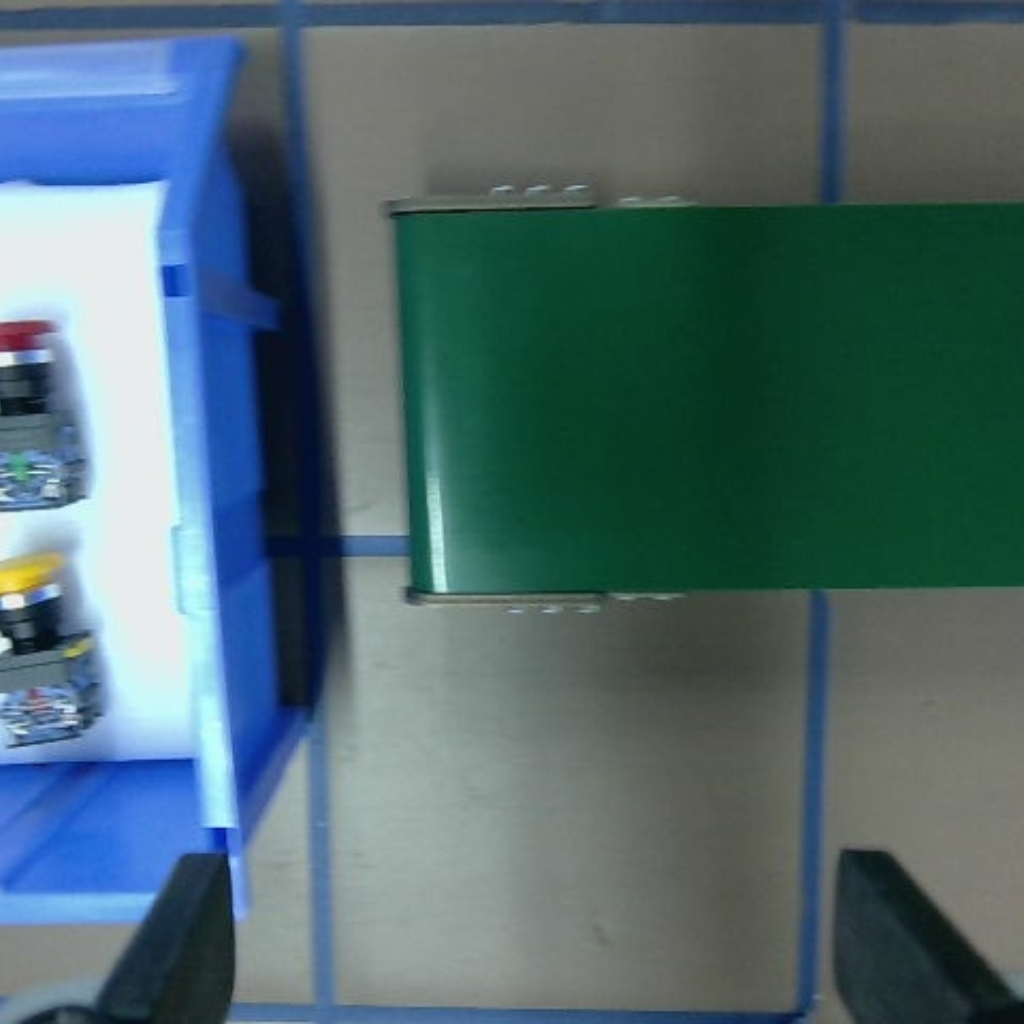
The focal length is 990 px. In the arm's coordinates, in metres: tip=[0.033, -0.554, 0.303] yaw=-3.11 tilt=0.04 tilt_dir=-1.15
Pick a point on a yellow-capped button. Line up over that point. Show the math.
Yellow-capped button: pixel (22, 574)
Where the gripper would land: (511, 614)
Offset right in the picture ≈ -0.205 m
Offset up in the picture ≈ 0.018 m
Picture right, in the arm's axes = (cos(yaw), sin(yaw)) = (cos(-3.11), sin(-3.11)) = (-1.000, -0.032)
Picture up, in the arm's axes = (-sin(yaw), cos(yaw)) = (0.032, -1.000)
Move = offset right × picture right + offset up × picture up = -0.205 × (-1.000, -0.032) + 0.018 × (0.032, -1.000) = (0.206, -0.011) m
Goal = tip + move = (0.033, -0.554) + (0.206, -0.011) = (0.239, -0.565) m
Length of the move = √(0.206² + (-0.011)²) = 0.206 m
Lined up before moving (within 0.02 m)? 0.206 ≥ 0.02, so no
